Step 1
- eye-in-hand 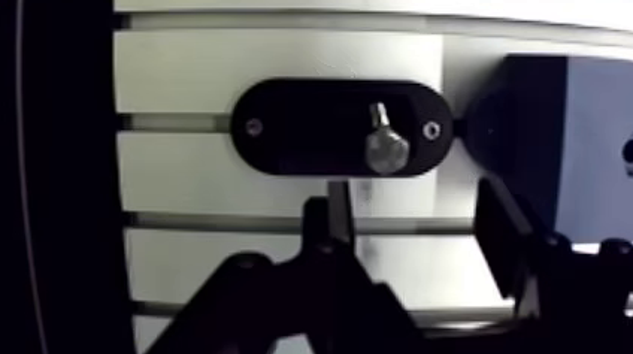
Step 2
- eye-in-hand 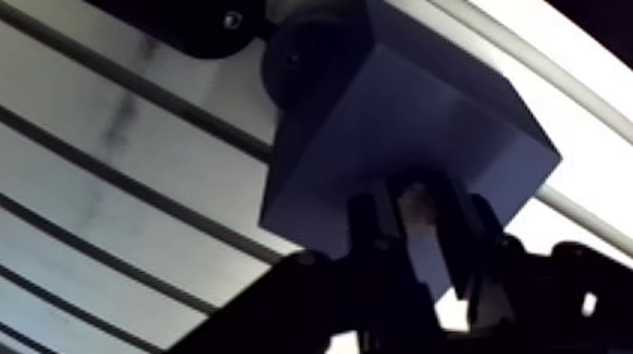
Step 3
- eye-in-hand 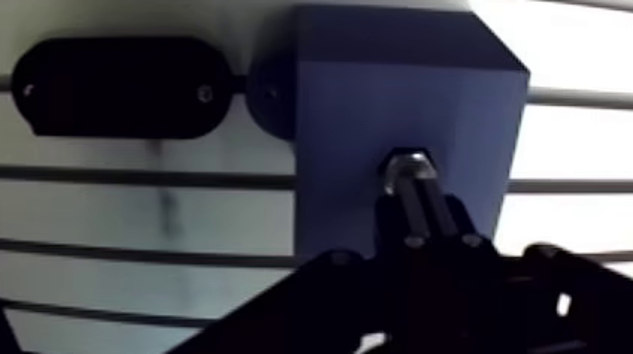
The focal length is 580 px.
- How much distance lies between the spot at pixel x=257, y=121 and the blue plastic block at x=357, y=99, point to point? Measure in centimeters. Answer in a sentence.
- It's about 7.8 cm.
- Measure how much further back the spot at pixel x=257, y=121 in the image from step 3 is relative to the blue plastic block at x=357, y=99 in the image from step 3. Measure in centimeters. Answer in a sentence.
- The spot at pixel x=257, y=121 in the image from step 3 is farther by 6.8 cm.
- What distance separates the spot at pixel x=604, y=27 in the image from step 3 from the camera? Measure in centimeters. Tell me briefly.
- Around 23.3 cm.
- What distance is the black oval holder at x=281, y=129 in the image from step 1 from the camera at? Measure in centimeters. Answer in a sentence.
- The camera is 25.7 cm from the black oval holder at x=281, y=129 in the image from step 1.
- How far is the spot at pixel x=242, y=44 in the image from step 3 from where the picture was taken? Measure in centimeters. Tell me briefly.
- Estimated at 23.9 cm.
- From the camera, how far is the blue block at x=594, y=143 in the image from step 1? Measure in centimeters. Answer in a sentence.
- It's 20.3 cm away.
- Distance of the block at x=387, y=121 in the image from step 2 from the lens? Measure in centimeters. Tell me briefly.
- 17.2 cm or so.
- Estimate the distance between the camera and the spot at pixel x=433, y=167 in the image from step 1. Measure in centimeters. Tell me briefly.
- Estimated at 27.6 cm.
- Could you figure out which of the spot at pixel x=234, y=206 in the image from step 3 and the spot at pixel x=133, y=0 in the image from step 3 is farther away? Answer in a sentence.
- It would be the spot at pixel x=234, y=206 in the image from step 3.
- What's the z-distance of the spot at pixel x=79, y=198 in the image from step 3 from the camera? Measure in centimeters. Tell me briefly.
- 27.8 cm, roughly.
